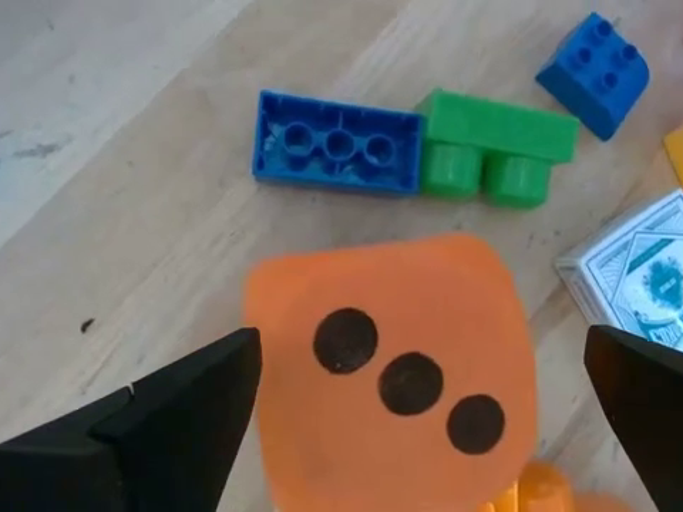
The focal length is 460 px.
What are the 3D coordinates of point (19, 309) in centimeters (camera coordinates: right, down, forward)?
(-12.3, 2.0, 18.5)

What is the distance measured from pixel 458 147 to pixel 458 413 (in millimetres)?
104

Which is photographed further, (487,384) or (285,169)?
(285,169)

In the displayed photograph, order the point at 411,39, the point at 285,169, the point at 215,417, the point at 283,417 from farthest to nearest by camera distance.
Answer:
the point at 411,39 > the point at 285,169 > the point at 283,417 > the point at 215,417

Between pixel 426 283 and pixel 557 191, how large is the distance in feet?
0.417

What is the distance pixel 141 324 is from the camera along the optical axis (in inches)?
7.48

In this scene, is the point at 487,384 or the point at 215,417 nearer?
the point at 215,417

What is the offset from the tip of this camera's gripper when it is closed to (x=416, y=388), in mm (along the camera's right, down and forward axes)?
(1, 15, 13)

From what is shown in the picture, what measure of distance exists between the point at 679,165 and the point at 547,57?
3.41 inches

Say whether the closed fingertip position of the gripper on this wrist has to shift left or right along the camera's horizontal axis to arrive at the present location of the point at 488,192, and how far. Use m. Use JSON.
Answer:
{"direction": "right", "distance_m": 0.045}

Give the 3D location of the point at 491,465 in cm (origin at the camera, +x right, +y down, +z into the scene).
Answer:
(4.2, 5.8, 12.4)

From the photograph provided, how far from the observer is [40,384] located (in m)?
0.185

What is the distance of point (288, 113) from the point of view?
18.1cm

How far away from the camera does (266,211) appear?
197 mm

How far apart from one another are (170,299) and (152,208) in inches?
1.47

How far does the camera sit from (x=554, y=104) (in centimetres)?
21.5

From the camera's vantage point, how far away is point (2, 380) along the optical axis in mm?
183

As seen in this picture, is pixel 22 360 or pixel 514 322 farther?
pixel 22 360

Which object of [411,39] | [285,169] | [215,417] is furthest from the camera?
[411,39]

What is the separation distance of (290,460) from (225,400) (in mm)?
40

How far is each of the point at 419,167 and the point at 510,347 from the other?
0.086 metres

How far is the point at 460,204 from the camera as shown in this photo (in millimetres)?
207

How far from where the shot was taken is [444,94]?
176 mm

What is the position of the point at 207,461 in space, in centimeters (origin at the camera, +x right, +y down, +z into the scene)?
(-2.4, 3.6, 8.3)

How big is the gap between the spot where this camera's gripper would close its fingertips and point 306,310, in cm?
3.0

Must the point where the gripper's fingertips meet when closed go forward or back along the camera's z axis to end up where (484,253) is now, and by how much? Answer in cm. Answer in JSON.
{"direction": "forward", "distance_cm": 2.1}

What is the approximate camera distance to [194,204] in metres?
0.194
